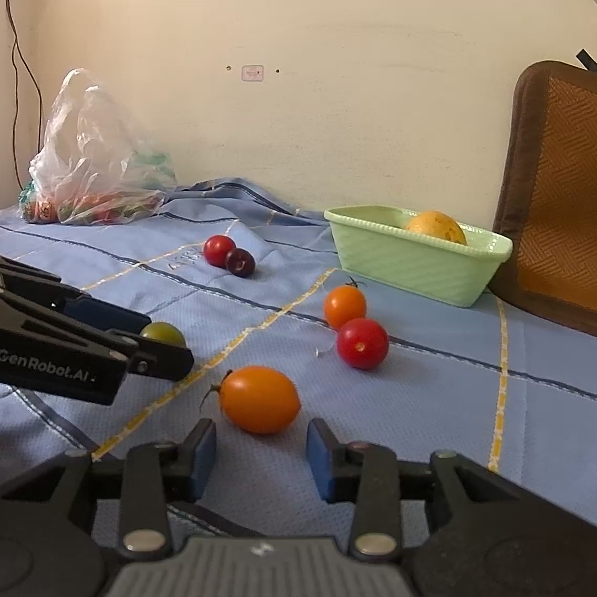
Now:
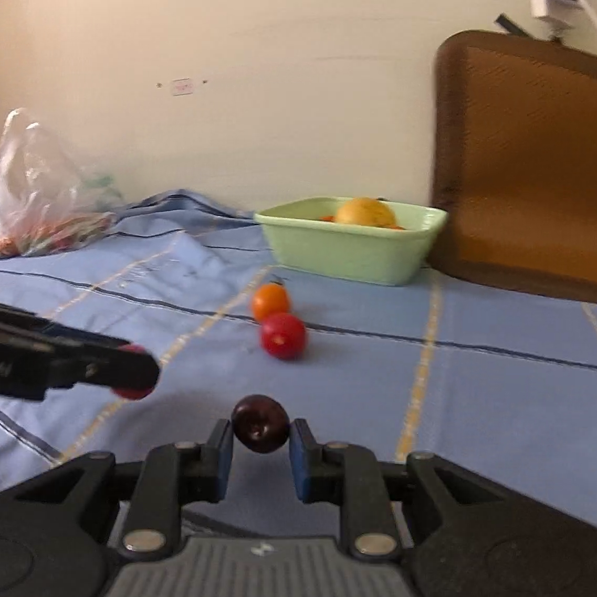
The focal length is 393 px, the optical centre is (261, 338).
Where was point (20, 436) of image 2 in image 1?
[47, 418]
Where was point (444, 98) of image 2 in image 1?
[522, 124]
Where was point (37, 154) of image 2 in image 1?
[92, 119]
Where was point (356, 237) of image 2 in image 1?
[432, 250]
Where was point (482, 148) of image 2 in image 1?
[552, 180]
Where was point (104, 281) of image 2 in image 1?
[152, 259]
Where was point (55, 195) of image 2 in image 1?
[104, 165]
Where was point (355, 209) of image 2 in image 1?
[429, 221]
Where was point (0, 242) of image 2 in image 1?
[38, 205]
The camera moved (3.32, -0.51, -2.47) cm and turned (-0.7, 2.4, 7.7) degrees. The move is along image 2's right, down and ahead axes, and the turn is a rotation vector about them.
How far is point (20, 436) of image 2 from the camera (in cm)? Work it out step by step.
Match in image 1: (47, 418)
Lens distortion: too large to triangulate
Depth by eye ≈ 19.0 cm
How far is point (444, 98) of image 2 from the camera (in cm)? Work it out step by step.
Match in image 1: (522, 124)
Lens distortion: too large to triangulate
Depth by eye ≈ 33.6 cm
